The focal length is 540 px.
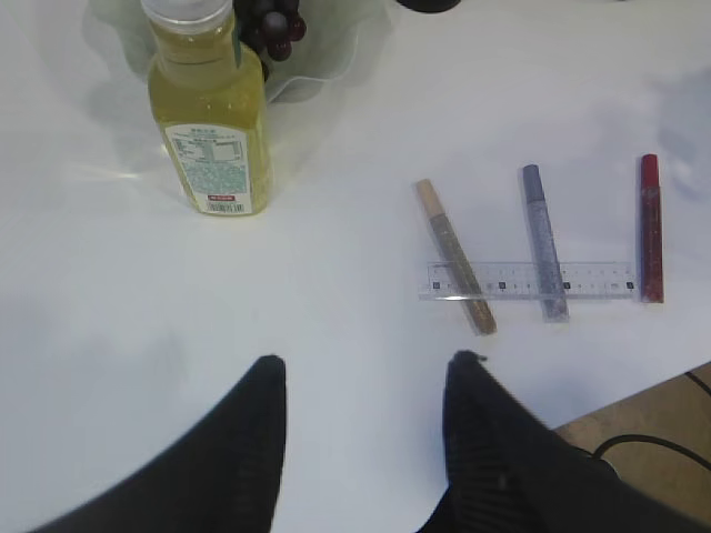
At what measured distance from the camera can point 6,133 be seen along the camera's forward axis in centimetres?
41.8

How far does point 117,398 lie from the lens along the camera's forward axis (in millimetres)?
361

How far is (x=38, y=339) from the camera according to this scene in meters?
0.369

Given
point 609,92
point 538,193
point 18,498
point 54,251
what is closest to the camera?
point 18,498

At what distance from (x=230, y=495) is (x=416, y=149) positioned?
0.402 m

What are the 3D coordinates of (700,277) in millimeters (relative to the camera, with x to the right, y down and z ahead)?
(275, 23, 440)

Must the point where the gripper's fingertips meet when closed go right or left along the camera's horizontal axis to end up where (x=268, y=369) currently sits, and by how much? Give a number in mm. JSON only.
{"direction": "left", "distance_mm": 20}

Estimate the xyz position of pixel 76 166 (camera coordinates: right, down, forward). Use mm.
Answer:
(-211, -62, 415)

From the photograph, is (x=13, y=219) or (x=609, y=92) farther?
(x=609, y=92)

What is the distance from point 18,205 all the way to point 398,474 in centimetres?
32.9

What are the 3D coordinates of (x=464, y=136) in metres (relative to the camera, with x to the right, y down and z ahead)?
(0.092, -0.095, 0.462)

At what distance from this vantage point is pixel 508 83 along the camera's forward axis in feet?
1.598

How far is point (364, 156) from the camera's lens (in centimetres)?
44.5

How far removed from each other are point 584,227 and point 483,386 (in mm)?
381

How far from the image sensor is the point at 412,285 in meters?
0.410

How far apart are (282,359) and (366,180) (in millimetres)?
155

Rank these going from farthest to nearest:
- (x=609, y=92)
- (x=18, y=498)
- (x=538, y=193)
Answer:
(x=609, y=92) → (x=538, y=193) → (x=18, y=498)

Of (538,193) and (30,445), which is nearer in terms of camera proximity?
(30,445)

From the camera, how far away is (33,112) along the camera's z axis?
16.80 inches

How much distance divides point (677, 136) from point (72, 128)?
0.506 m

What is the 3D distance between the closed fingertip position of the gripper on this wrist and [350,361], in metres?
0.269

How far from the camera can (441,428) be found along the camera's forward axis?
1.236 feet

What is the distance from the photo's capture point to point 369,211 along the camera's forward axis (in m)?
0.428

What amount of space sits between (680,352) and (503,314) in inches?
5.39

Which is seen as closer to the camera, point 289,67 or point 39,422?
point 39,422

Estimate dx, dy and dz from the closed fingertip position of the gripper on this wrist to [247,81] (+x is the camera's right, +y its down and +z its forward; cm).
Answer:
(-6.1, -12.2, 17.4)

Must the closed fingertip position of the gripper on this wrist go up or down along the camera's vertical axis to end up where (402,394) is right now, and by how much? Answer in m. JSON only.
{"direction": "down", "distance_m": 0.071}
